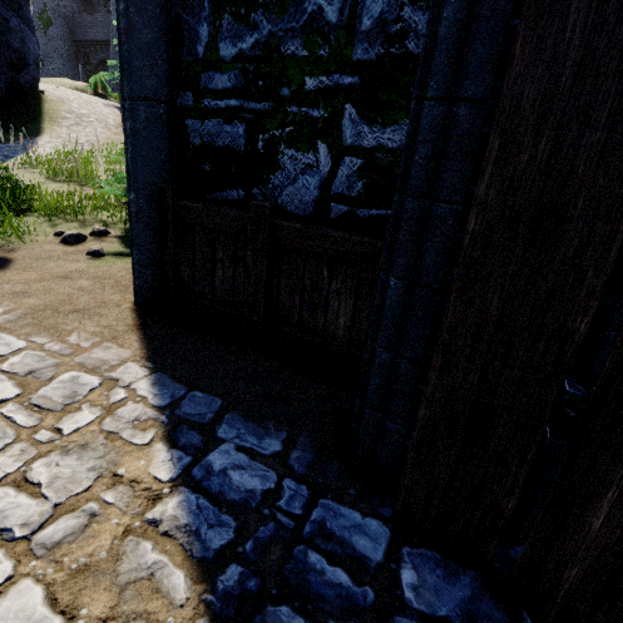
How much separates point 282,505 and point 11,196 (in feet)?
23.9

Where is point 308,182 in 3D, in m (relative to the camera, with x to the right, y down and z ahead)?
(-0.03, -0.91, 2.77)

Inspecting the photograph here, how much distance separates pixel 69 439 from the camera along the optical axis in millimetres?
2162

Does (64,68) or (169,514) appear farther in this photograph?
(64,68)

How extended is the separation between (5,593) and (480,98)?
2502mm

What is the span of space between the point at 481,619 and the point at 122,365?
2.44m

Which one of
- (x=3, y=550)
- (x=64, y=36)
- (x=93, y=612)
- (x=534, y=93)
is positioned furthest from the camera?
(x=64, y=36)

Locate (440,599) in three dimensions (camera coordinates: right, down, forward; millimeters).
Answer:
(500, 1142, 1739)

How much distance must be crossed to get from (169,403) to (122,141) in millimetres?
19044

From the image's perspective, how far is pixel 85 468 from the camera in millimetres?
2016

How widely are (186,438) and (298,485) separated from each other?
69 cm

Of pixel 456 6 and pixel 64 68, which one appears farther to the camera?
pixel 64 68

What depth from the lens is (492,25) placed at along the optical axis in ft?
4.32

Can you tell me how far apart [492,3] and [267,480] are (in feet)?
7.23

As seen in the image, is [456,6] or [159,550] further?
[159,550]

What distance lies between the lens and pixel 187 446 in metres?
2.24

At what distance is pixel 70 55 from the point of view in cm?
4371

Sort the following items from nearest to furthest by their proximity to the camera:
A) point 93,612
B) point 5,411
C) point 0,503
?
point 93,612, point 0,503, point 5,411

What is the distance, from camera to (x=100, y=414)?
2.36 m

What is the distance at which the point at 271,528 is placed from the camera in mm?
1891

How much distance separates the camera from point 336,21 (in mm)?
2329

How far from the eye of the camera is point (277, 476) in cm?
215

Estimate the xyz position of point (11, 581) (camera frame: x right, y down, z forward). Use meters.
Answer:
(-1.16, 1.04, 1.52)
